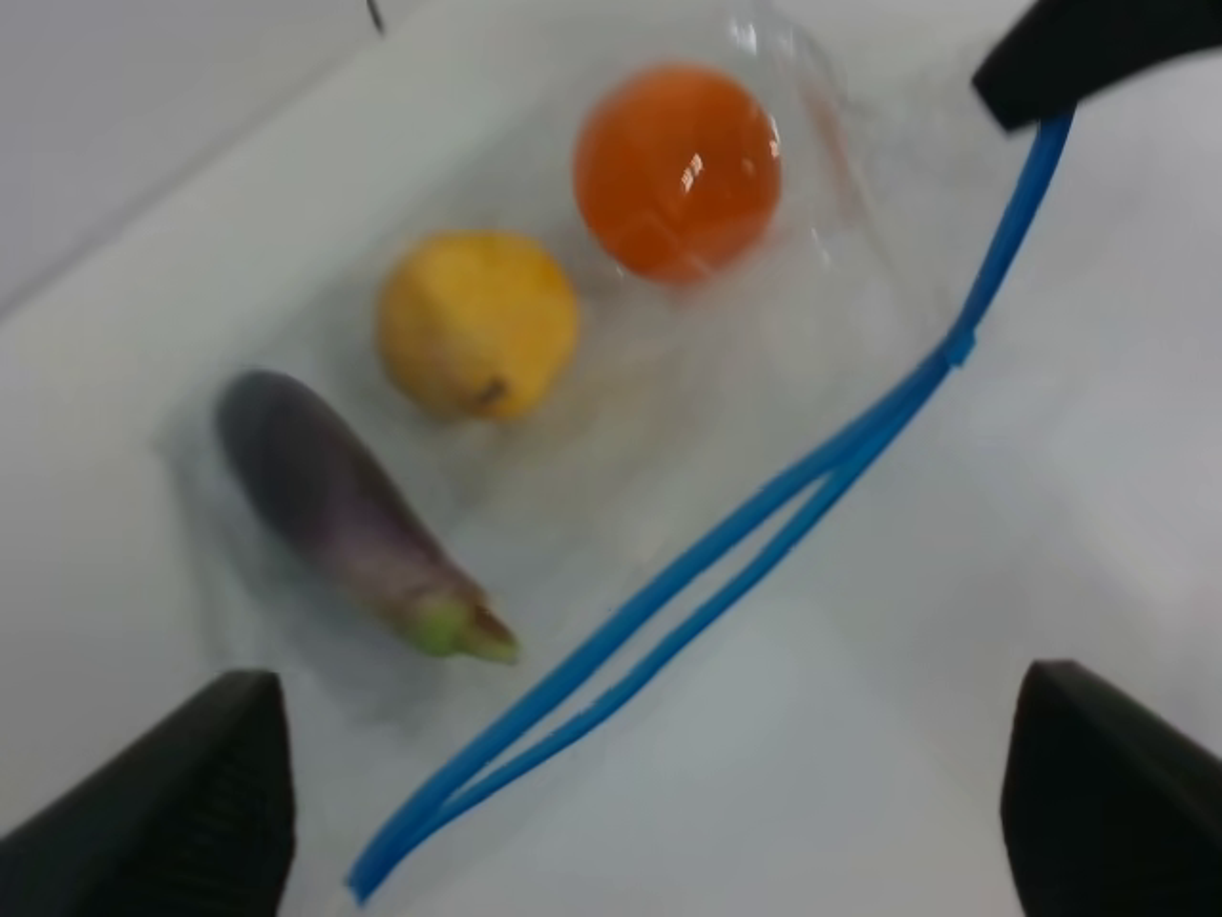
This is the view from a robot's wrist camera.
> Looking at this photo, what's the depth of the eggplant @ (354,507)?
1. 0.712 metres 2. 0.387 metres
2
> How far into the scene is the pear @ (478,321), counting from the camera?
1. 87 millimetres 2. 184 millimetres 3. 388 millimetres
3
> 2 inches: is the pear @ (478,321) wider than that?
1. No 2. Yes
2
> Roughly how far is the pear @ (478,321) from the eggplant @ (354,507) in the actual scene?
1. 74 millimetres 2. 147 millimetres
1
